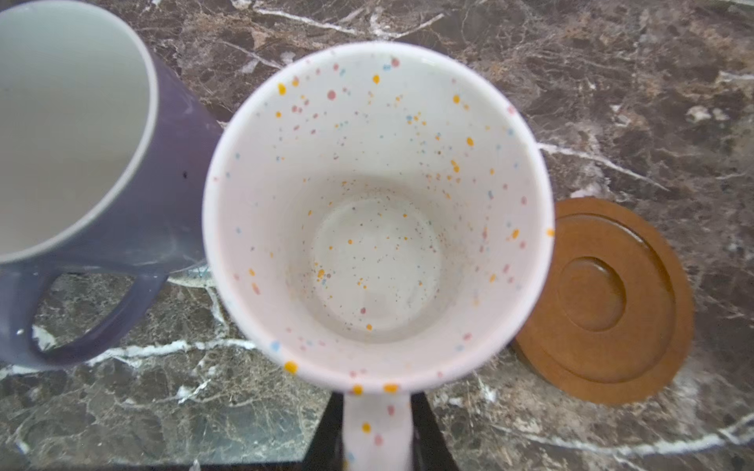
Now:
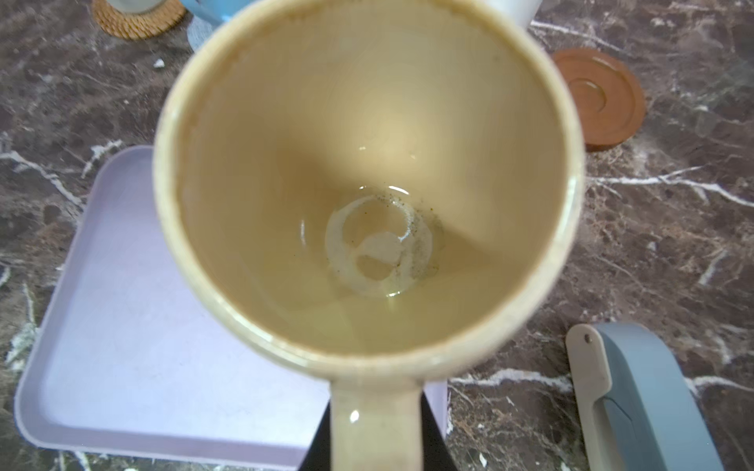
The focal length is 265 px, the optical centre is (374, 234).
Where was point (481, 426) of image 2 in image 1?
out of view
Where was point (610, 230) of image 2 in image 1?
out of view
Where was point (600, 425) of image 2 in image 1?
out of view
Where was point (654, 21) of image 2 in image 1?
[693, 114]
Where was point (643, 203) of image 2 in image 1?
out of view
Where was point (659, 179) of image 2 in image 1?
[721, 438]
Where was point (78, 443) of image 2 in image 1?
out of view
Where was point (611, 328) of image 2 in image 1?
out of view
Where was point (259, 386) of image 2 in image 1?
out of view
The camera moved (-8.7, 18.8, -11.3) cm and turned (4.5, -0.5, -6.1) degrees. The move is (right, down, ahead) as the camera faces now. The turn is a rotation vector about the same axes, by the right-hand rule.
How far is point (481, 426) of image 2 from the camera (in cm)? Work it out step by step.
Match in image 1: out of view, so can't triangulate
Depth ≈ 19.8 cm
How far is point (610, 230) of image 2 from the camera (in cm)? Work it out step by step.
Match in image 1: out of view, so can't triangulate
Depth ≈ 23.8 cm
